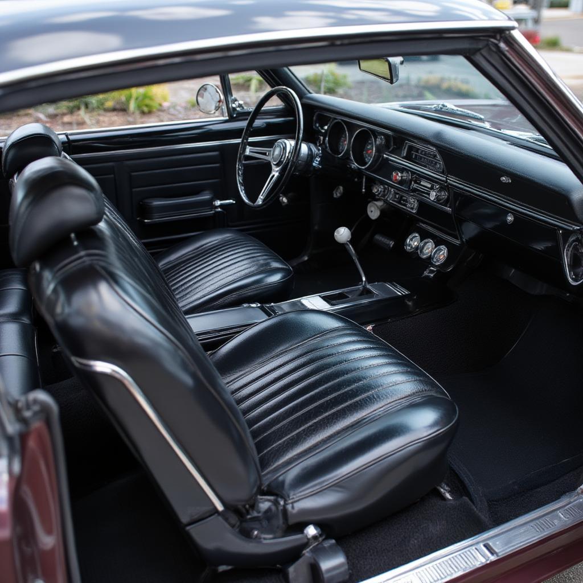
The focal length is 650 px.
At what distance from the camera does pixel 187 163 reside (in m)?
3.02

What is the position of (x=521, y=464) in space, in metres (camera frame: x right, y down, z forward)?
(0.72, 0.54, 2.02)

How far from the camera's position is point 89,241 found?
1057 mm

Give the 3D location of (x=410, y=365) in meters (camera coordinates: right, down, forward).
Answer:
(0.31, 0.19, 1.67)

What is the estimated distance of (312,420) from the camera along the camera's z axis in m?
1.46

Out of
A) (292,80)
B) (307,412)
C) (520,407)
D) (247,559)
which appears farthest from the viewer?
(292,80)

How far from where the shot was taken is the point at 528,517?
4.72 ft

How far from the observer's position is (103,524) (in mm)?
1489

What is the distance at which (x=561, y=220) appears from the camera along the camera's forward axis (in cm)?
187

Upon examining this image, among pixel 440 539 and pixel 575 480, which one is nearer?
pixel 440 539

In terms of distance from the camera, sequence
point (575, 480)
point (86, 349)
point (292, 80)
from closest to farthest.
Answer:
1. point (86, 349)
2. point (575, 480)
3. point (292, 80)

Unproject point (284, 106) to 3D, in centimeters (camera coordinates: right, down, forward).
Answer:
(-3, -94, 328)

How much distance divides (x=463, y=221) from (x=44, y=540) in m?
1.89

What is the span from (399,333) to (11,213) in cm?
165

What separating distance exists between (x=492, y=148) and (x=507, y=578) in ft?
4.39

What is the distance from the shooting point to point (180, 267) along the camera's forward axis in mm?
2506

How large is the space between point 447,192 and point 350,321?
82 centimetres

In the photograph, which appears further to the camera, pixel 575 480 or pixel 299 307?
pixel 299 307

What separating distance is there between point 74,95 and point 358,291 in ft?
5.57

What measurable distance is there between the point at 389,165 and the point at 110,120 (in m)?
1.58

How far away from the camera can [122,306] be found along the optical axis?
38.9 inches

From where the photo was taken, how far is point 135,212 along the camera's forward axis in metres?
2.98

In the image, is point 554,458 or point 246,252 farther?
point 246,252
